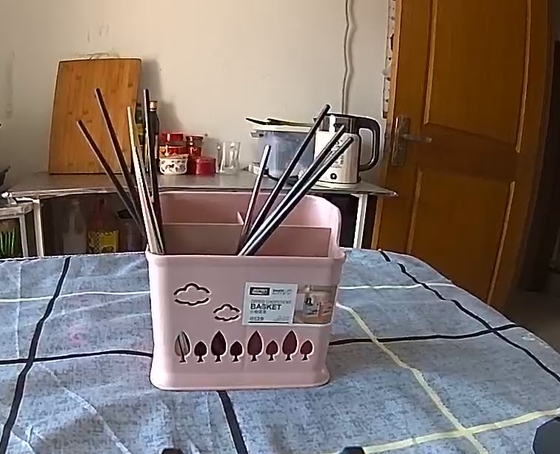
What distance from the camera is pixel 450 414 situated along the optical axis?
0.322 meters

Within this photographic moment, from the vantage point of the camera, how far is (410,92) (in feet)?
5.050

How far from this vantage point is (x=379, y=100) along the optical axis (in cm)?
190.0

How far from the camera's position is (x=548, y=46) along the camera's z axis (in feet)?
5.489

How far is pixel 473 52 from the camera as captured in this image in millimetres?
1573

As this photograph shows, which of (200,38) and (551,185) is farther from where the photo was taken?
(551,185)

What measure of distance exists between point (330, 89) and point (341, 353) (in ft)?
5.186

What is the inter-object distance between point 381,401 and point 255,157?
4.872 feet

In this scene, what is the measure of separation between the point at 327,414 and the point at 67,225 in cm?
140.3

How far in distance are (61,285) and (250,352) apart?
30.9cm

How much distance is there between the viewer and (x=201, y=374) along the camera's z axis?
1.107 feet

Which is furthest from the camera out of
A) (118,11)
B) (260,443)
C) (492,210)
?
(492,210)

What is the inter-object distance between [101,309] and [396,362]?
305mm

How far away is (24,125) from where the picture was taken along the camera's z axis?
1.493m

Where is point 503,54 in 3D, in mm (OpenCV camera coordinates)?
(890, -757, 1616)

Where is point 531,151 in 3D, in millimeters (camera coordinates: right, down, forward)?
(1084, -392, 1773)

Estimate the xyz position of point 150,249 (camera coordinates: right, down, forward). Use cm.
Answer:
(-9.2, 1.4, 31.7)

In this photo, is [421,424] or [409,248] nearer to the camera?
[421,424]

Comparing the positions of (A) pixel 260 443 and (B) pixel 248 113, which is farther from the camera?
(B) pixel 248 113

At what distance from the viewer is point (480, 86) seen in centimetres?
161.8

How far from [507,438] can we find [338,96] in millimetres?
1704

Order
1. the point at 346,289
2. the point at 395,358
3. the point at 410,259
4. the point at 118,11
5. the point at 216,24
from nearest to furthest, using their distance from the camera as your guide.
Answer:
the point at 395,358 → the point at 346,289 → the point at 410,259 → the point at 118,11 → the point at 216,24

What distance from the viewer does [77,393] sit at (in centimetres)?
30.4
